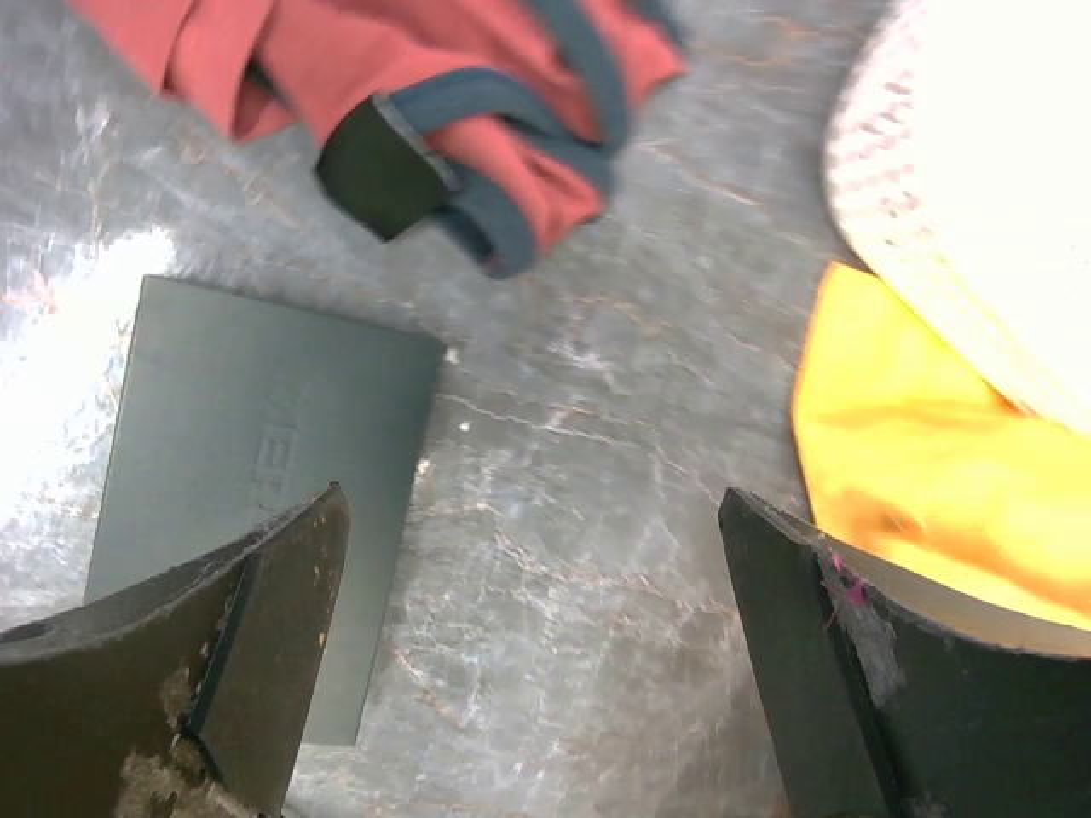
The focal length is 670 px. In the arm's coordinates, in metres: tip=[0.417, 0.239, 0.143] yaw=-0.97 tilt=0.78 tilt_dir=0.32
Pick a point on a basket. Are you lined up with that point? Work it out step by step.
Basket: at (972, 171)
Going straight down, the gripper lands at: (450, 426)
Error right in the picture ~ 0.183 m
Error up in the picture ~ 0.097 m
Picture right, in the arm's axes = (cos(yaw), sin(yaw)) = (cos(-0.97), sin(-0.97)) = (0.565, -0.825)
Picture up, in the arm's axes = (-sin(yaw), cos(yaw)) = (0.825, 0.565)
Move = error right * picture right + error up * picture up = 0.183 * (0.565, -0.825) + 0.097 * (0.825, 0.565) = (0.183, -0.096) m
Target = tip + move = (0.417, 0.239) + (0.183, -0.096) = (0.600, 0.143) m
Distance to move = sqrt(0.183**2 + (-0.096)**2) = 0.207 m
Lined up (within 0.02 m)? 0.207 >= 0.02, so no
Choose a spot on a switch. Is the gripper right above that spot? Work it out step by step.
Switch: at (273, 426)
Going straight down, the gripper lands at: (450, 426)
Error right in the picture ~ -0.065 m
Error up in the picture ~ 0.006 m
Picture right, in the arm's axes = (cos(yaw), sin(yaw)) = (cos(-0.97), sin(-0.97)) = (0.565, -0.825)
Picture up, in the arm's axes = (-sin(yaw), cos(yaw)) = (0.825, 0.565)
Move = error right * picture right + error up * picture up = -0.065 * (0.565, -0.825) + 0.006 * (0.825, 0.565) = (-0.032, 0.057) m
Target = tip + move = (0.417, 0.239) + (-0.032, 0.057) = (0.385, 0.296) m
Distance to move = sqrt((-0.032)**2 + 0.057**2) = 0.065 m
Lined up (within 0.02 m)? 0.065 >= 0.02, so no
